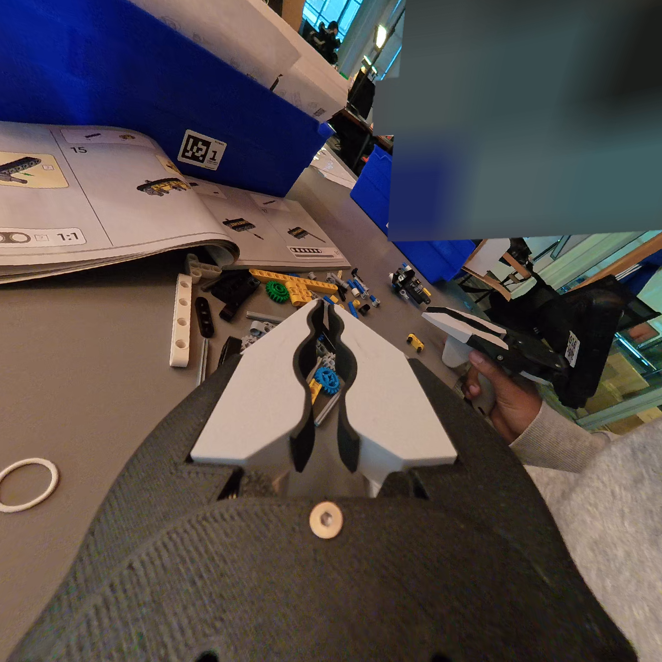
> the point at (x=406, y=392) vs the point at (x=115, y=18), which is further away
point at (x=115, y=18)
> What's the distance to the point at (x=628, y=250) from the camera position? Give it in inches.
165.4
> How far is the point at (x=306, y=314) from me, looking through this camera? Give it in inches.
4.7
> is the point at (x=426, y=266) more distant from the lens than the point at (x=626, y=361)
no
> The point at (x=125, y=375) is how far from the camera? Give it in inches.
5.3
